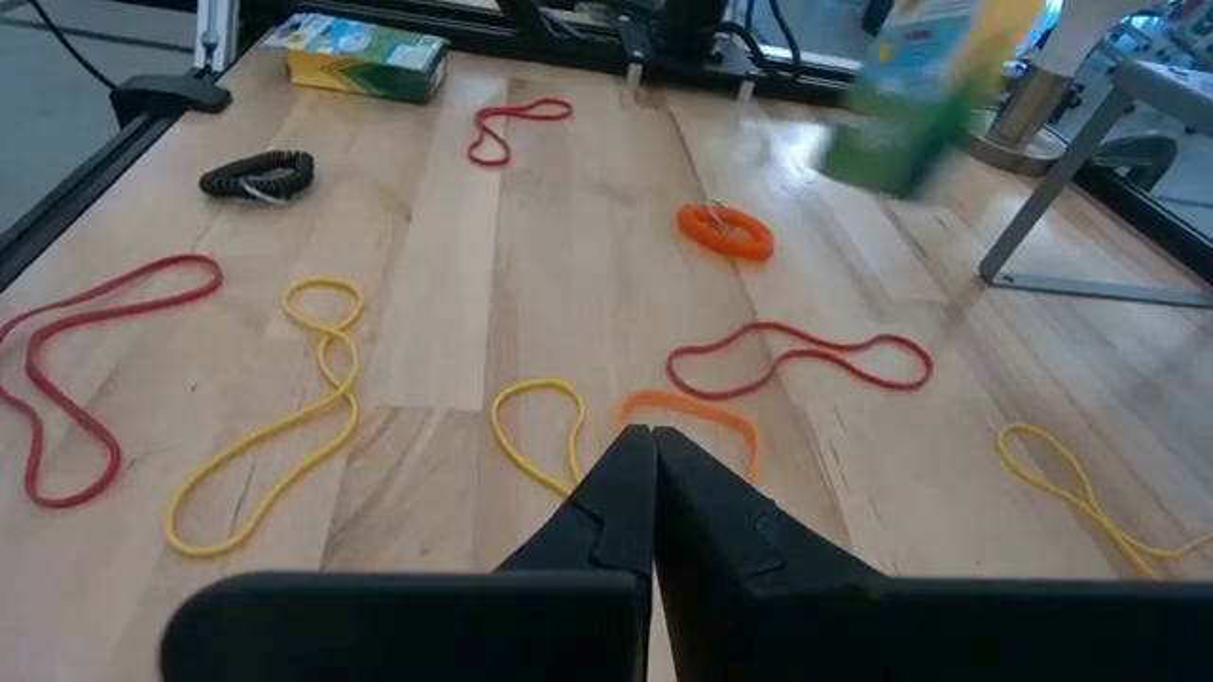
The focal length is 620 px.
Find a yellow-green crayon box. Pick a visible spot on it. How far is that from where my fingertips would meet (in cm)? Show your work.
Where the fingertips would meet: at (661, 450), depth ≈ 10.9 cm
Yellow-green crayon box: at (361, 57), depth ≈ 42.4 cm
Ahead = object depth − fingertip depth = 42.4 − 10.9 = 31.5 cm
Right of the fingertips ≈ -17.8 cm
Down from the fingertips ≈ -21.9 cm
Straight-line distance = √(ahead² + right² + down²) = √(31.5² + (-17.8)² + (-21.9)²) = 42.3 cm
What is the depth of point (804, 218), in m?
0.418
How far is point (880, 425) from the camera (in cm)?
27.9
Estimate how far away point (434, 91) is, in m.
0.461
